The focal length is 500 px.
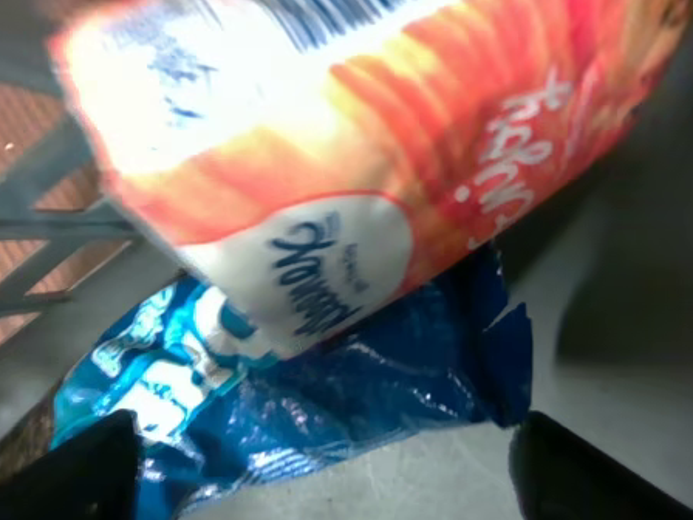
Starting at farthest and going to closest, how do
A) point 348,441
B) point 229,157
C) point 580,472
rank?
point 348,441 > point 580,472 > point 229,157

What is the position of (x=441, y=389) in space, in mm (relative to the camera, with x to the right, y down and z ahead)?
(15, 20, 80)

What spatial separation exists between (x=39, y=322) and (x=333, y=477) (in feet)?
0.28

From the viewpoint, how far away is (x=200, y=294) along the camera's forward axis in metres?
0.10

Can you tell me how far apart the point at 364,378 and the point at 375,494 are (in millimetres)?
56

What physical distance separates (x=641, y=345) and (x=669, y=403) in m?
0.01

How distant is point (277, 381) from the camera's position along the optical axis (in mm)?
101

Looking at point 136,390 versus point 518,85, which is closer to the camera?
point 518,85

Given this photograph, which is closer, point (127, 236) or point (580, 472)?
point (580, 472)

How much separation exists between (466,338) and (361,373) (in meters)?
0.02

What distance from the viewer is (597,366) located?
111 mm

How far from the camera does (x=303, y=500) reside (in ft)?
0.44

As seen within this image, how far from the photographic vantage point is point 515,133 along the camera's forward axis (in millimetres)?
58

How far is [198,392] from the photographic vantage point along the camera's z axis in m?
0.11

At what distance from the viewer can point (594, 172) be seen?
0.11 metres

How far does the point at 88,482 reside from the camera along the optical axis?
0.07 metres

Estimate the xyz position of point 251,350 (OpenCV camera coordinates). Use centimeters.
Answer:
(-1.9, 1.8, 9.9)

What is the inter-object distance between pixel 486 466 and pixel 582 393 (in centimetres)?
2.8

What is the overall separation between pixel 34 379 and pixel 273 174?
0.13 meters

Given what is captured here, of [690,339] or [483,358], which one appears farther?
[690,339]

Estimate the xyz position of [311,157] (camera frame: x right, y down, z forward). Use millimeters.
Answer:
(-3, -9, 45)

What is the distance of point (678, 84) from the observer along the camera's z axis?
0.327 feet

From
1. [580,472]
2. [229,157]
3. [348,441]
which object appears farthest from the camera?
[348,441]
